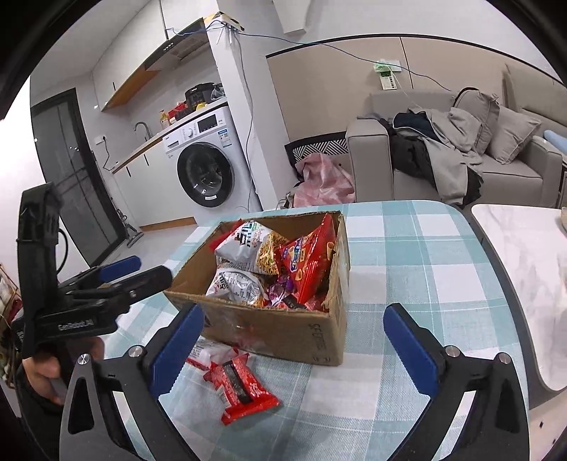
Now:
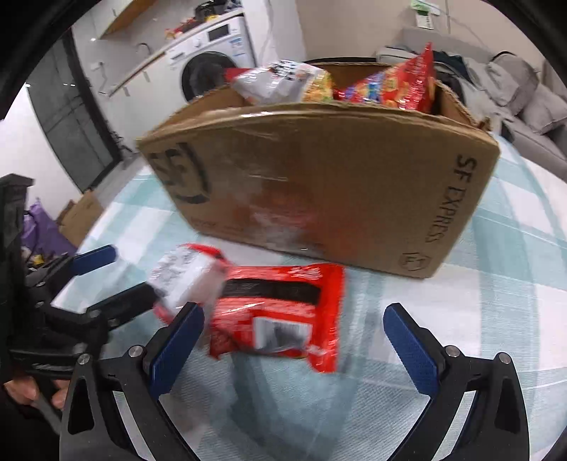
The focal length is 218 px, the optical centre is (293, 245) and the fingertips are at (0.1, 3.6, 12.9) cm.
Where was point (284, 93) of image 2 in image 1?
[246, 256]
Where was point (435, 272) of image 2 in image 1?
[341, 361]
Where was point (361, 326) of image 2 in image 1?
[296, 393]
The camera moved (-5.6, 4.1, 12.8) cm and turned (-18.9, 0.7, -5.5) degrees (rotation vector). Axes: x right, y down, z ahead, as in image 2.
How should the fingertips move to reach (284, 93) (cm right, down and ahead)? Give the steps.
Match in image 1: (246, 256)
Lens distortion: too large to triangulate
Depth by eye ≈ 15.1 cm
Right of the camera ≈ -0.8 cm
Down from the camera ≈ -12.7 cm
Offset = (right, down, depth) − fingertips = (-0.8, -12.7, 15.1) − (0.1, 3.6, 12.9) = (-0.9, -16.3, 2.2) cm
Between the fingers? no
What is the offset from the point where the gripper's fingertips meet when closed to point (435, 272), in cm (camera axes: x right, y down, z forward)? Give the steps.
Match in image 1: (341, 361)
Lens distortion: too large to triangulate
Depth by eye ≈ 12.6 cm
Right of the camera ≈ 9.8 cm
Down from the camera ≈ 1.8 cm
Offset = (right, down, depth) − fingertips = (9.8, 1.8, 12.6) − (0.1, 3.6, 12.9) = (9.7, -1.8, -0.3) cm
Between the fingers? no
